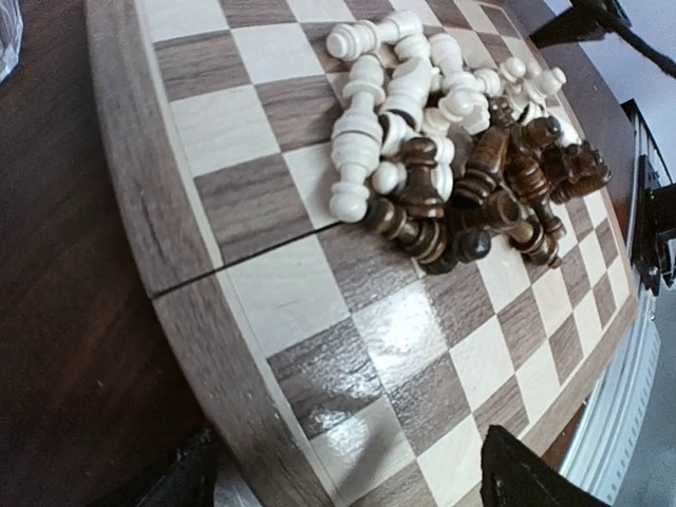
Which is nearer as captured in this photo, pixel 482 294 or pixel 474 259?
pixel 474 259

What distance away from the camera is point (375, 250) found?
0.12 metres

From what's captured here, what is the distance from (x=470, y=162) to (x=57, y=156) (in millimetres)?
152

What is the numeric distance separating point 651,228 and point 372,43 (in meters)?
0.37

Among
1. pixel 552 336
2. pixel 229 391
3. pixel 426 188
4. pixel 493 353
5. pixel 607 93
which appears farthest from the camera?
pixel 607 93

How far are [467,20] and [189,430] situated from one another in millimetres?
259

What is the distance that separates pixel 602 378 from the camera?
22.0cm

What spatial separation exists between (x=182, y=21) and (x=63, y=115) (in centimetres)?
5.6

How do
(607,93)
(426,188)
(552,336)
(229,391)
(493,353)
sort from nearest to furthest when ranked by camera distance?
(229,391) < (426,188) < (493,353) < (552,336) < (607,93)

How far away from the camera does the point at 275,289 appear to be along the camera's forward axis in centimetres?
10.3

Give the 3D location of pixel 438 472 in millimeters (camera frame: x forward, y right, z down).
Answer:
(117, 35, 79)

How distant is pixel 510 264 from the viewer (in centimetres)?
15.0

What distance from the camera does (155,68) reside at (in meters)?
0.10

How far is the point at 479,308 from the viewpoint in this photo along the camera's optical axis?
5.39 inches

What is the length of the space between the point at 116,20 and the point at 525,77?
0.631 ft

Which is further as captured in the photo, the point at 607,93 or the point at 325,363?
the point at 607,93

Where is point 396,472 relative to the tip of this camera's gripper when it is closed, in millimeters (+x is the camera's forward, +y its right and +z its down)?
(16, 16, 20)

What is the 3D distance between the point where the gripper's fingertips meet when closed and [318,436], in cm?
1.2

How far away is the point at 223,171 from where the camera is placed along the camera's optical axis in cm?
10.1

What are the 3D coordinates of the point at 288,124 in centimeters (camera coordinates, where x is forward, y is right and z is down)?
(11.4, -2.0, -4.8)

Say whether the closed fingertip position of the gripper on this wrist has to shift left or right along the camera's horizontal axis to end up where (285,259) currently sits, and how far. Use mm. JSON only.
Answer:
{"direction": "left", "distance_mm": 20}

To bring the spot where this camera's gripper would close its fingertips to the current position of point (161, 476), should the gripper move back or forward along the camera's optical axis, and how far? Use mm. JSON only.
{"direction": "back", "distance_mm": 31}

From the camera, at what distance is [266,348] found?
0.10m

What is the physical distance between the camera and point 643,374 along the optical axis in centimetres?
25.5

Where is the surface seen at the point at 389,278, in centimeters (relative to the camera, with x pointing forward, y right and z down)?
(12.0, 1.4, 0.5)

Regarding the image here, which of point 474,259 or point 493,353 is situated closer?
point 474,259

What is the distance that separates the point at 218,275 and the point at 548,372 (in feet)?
0.52
